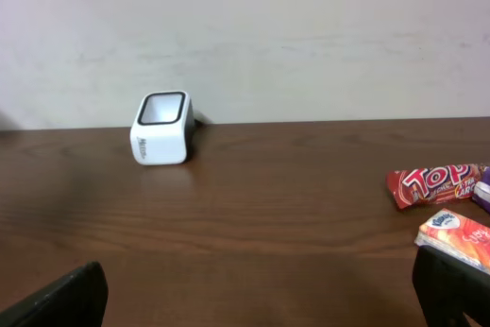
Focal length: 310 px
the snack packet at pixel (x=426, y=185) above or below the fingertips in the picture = above
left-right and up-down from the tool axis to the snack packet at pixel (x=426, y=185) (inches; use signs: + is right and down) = 7.8, 3.5
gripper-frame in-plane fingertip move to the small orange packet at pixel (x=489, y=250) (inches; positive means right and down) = 8.2, 4.1
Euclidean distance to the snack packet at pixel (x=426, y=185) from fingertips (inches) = 12.7
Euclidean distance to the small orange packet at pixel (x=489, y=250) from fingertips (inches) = 10.7
